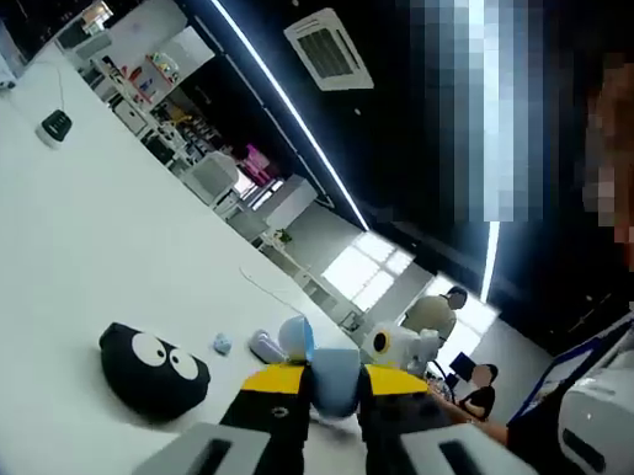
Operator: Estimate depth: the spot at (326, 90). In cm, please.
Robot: Seen from the camera, the spot at (326, 90) lies at a depth of 265.4 centimetres.
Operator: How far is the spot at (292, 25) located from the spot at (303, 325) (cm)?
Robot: The actual distance between the spot at (292, 25) and the spot at (303, 325) is close to 290.2 centimetres.
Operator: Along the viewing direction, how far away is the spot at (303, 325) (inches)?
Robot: Measured from the camera, the spot at (303, 325) is 4.5 inches away.
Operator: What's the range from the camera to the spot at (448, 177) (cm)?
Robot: The range from the camera to the spot at (448, 177) is 262.9 centimetres.
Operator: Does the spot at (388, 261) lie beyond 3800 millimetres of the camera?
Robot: Yes
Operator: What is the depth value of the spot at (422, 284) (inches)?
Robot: The camera is separated from the spot at (422, 284) by 184.8 inches.
